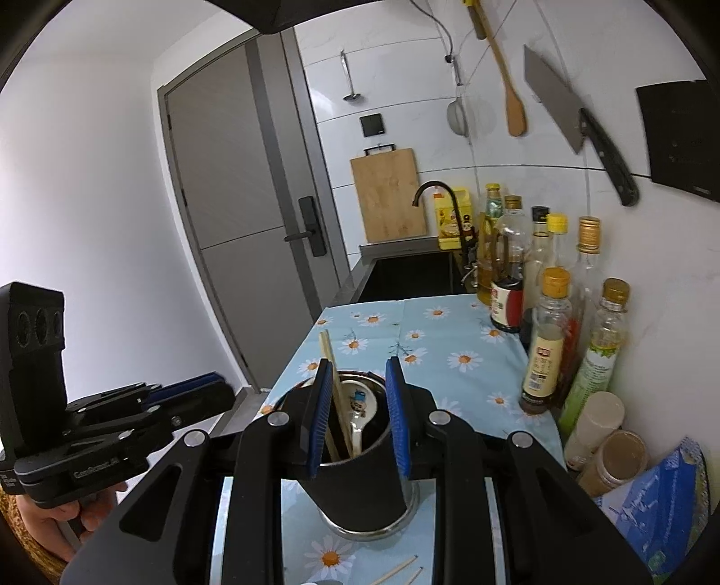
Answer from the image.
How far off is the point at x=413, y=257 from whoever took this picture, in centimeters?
106.5
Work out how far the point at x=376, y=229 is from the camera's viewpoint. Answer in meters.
1.124
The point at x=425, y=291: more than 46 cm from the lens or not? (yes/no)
yes
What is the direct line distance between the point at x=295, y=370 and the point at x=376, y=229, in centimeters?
76.0
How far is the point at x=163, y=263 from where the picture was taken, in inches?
49.1
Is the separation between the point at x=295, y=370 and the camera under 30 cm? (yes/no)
no
